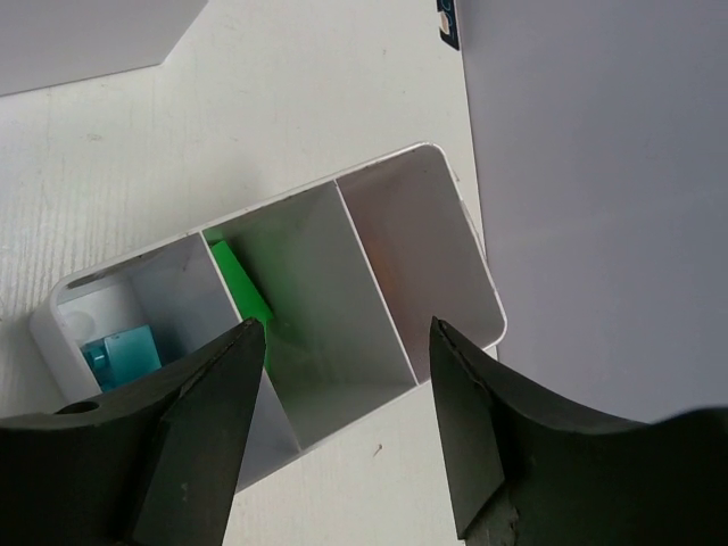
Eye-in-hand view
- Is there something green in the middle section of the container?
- Yes, there is a green object in the middle section.
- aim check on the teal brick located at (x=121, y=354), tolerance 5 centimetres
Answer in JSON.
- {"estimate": false}
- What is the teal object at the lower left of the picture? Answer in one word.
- Block
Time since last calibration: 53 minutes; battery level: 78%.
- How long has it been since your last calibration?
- 53 minutes
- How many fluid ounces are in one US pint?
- 16 fluid ounces
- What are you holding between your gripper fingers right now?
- Nothing, your gripper is open and empty.
